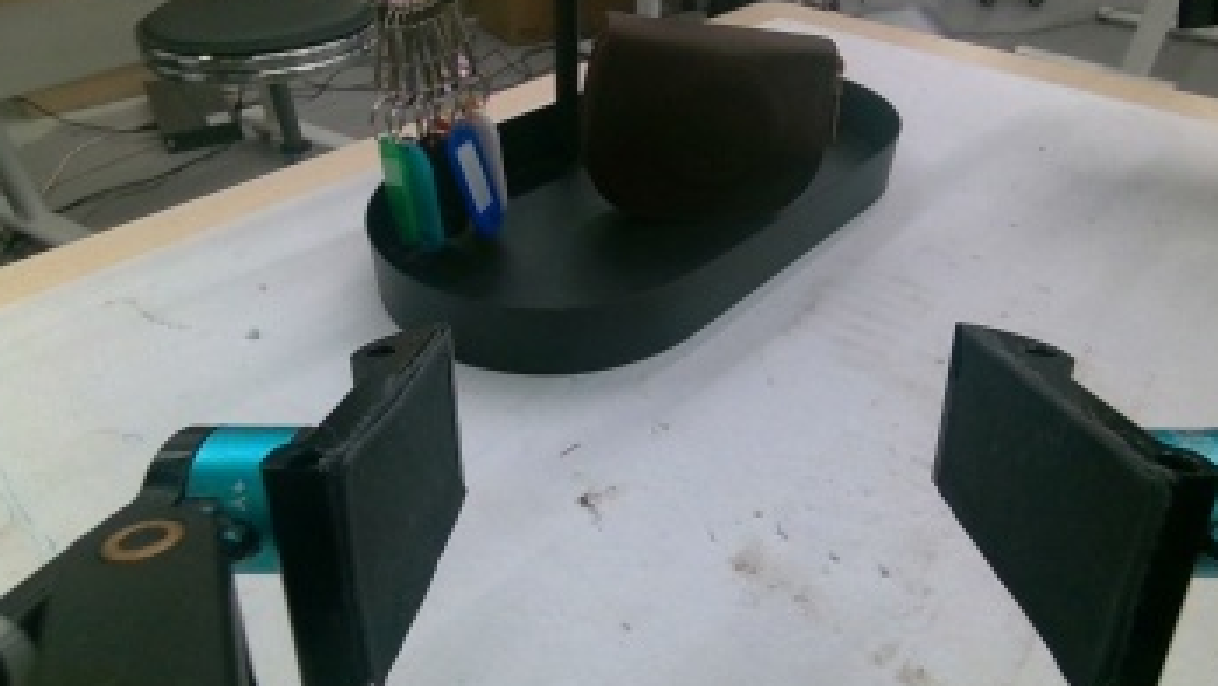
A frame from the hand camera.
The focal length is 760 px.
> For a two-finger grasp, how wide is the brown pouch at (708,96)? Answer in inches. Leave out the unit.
4.2
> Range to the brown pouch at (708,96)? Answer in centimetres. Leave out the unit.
31.3
